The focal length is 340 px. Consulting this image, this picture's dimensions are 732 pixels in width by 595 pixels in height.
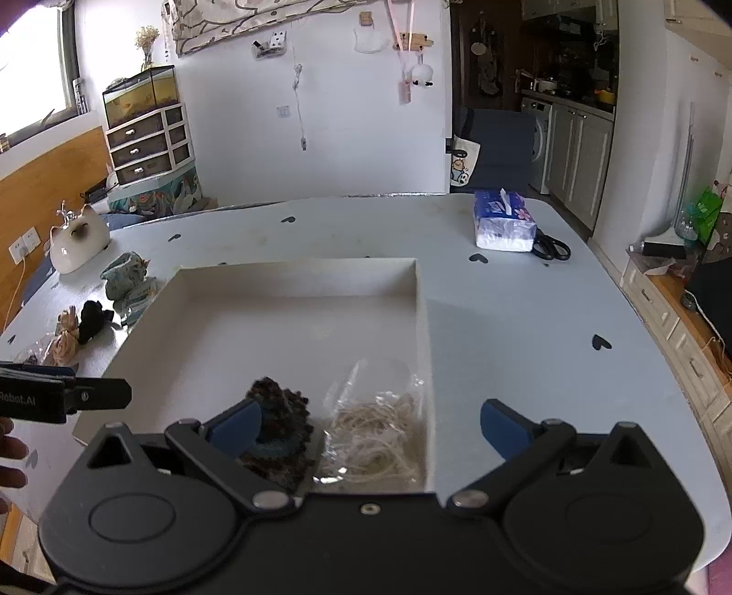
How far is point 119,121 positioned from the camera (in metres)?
0.976

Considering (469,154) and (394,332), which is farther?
(469,154)

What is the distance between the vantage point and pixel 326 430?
0.803 feet

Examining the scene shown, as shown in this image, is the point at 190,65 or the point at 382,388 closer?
the point at 382,388

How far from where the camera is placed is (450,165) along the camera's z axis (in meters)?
1.373

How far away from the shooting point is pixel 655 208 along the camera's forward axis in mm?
1222

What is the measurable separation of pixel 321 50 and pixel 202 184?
2.750 ft

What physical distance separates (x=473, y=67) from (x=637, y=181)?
84.80 inches

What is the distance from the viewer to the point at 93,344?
14.75 inches

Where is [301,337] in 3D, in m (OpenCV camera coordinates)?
(-0.077, 0.020, 0.361)

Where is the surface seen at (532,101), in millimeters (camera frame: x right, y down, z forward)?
(1385, -1884, 2292)

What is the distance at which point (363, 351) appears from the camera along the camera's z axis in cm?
34.1

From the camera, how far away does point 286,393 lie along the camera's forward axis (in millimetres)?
252

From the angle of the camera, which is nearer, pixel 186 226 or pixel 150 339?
pixel 150 339

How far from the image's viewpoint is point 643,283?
4.237ft

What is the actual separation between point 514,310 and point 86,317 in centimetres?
59.7

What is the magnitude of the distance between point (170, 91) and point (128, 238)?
0.904 m

